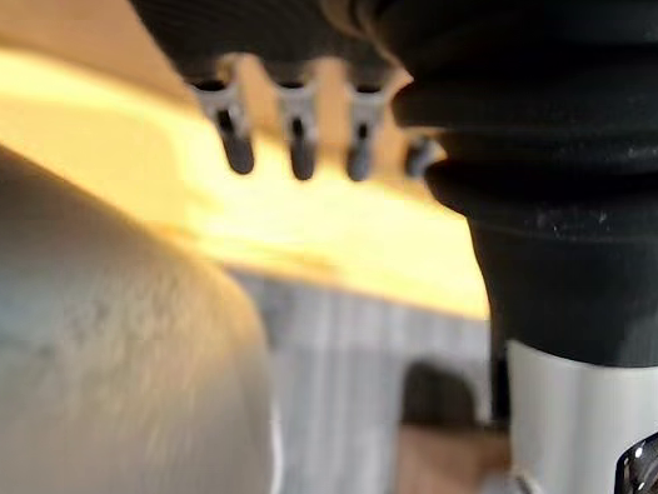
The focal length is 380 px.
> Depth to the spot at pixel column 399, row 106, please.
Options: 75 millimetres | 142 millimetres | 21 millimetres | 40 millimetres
75 millimetres
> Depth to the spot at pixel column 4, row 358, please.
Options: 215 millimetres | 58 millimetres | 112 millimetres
58 millimetres
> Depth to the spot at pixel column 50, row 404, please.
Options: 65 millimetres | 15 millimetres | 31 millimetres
65 millimetres
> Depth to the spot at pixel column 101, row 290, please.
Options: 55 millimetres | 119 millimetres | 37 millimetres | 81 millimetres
81 millimetres
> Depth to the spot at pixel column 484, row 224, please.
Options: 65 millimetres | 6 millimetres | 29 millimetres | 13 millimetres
65 millimetres
